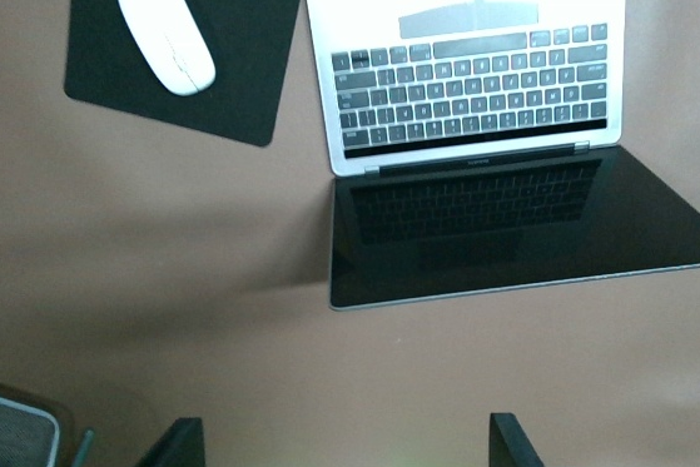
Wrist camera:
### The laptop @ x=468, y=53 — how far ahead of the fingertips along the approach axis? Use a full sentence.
Along the tool axis, the laptop @ x=468, y=53 sits beyond the tool tip by 33 cm.

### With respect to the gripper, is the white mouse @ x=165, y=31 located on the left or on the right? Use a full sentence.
Compared with the jaws, the white mouse @ x=165, y=31 is off to the left.

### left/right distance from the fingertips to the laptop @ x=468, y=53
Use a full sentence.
The side-to-side move that centers the gripper on the laptop @ x=468, y=53 is 10 cm right.

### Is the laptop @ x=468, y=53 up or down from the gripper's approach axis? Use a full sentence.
In the end effector's frame, pointing straight at the laptop @ x=468, y=53 requires the gripper to move up.

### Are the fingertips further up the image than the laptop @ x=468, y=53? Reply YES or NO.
NO.

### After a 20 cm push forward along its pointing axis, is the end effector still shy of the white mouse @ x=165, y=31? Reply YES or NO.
YES

